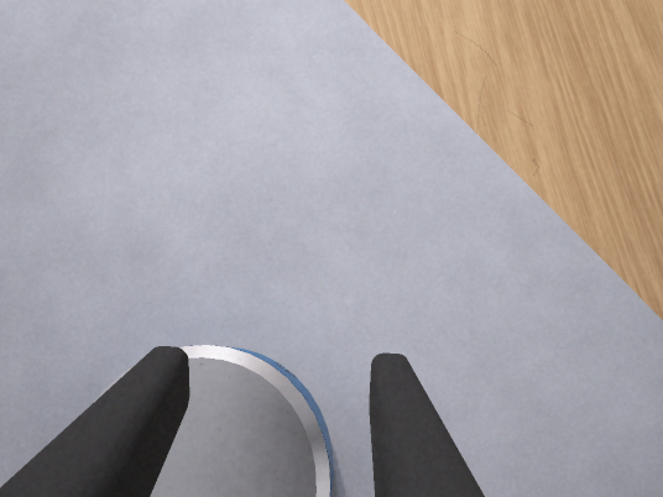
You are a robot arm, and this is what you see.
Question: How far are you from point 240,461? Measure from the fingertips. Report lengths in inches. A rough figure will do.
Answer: 3 in

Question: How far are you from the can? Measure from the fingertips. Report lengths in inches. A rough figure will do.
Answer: 3 in

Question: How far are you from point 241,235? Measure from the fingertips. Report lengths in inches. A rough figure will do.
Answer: 5 in

